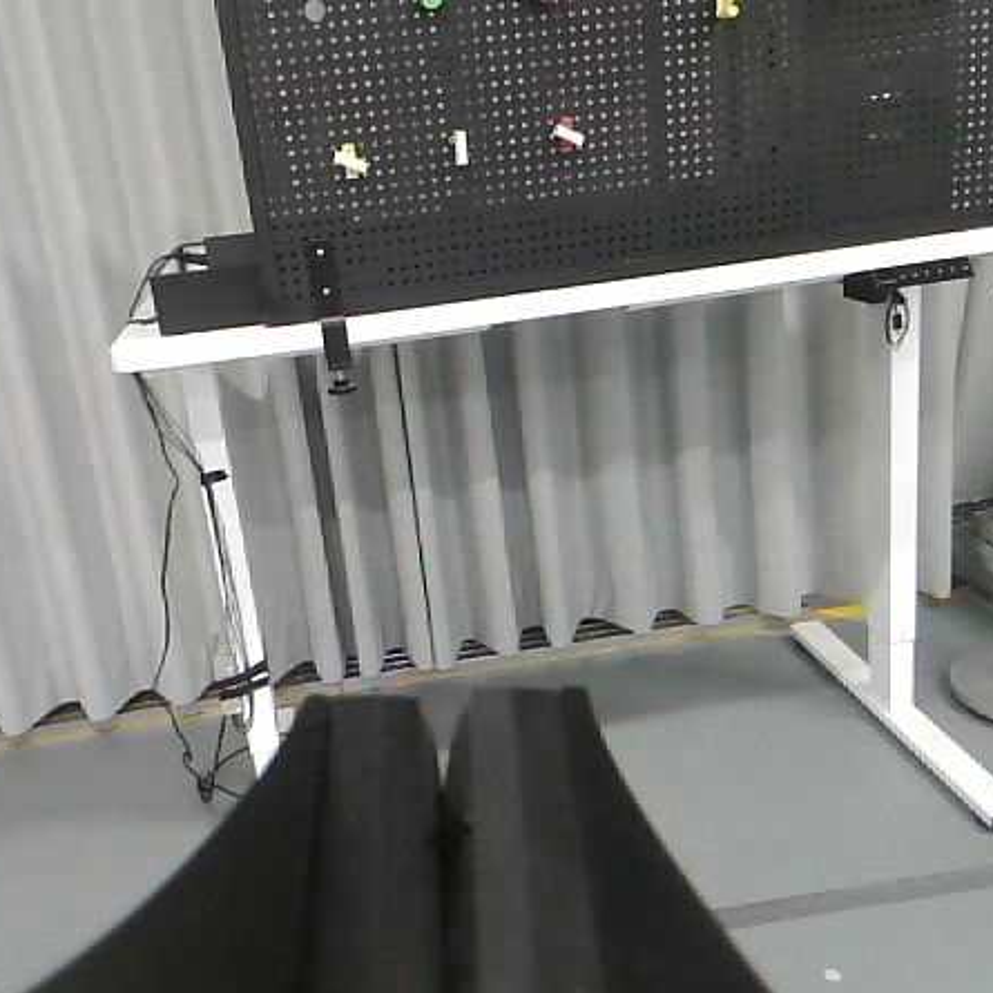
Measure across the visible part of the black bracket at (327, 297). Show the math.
True size ≈ 17.8 cm
Edge pixels: (318, 239), (344, 393)
Size in the image = √((344 − 318)² + (393 − 239)²) = 156 px
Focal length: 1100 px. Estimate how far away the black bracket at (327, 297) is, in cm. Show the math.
Distance = focal length × true size ÷ size in the image = 1100 × 17.8 ÷ 156 = 125.5 cm
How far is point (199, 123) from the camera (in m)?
1.886
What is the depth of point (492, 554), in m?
2.125
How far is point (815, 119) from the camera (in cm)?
130.8
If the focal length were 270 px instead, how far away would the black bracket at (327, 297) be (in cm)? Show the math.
Distance = focal length × true size ÷ size in the image = 270 × 17.8 ÷ 156 = 30.8 cm
